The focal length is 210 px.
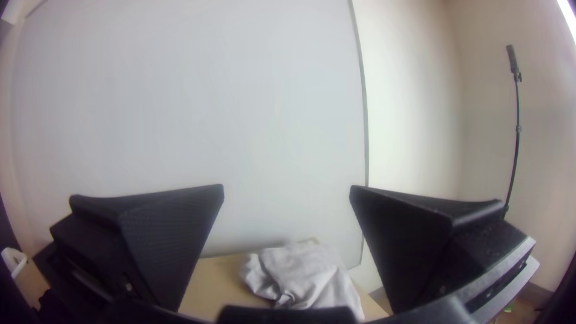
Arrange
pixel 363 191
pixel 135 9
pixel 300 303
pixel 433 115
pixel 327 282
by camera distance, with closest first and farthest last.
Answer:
pixel 363 191 → pixel 300 303 → pixel 327 282 → pixel 135 9 → pixel 433 115

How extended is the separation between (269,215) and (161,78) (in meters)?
0.589

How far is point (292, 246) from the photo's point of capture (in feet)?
1.629

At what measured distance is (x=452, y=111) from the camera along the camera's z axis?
3.294 ft

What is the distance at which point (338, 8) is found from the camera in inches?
27.74

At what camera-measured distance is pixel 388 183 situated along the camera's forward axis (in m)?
0.856

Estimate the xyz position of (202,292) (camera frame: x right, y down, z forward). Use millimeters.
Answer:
(-214, 385, 371)

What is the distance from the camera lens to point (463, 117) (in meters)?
1.066

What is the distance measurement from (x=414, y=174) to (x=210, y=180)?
3.117ft

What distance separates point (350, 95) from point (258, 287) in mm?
697

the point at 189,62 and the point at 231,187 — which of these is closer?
the point at 189,62

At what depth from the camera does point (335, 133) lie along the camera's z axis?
742 mm

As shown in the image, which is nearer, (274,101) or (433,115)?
(274,101)

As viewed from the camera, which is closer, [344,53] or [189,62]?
[189,62]

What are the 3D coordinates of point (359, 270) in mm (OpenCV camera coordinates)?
(374, 702, 881)

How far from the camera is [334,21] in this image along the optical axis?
704mm

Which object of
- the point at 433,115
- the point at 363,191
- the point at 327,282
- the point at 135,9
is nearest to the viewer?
the point at 363,191

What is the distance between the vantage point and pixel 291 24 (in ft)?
2.146

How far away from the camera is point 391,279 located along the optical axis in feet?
0.202

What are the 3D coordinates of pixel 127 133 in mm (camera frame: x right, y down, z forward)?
(-523, -14, 520)

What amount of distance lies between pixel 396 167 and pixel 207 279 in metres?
0.880

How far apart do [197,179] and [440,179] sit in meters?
1.308

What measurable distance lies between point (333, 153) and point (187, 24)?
69.2 centimetres
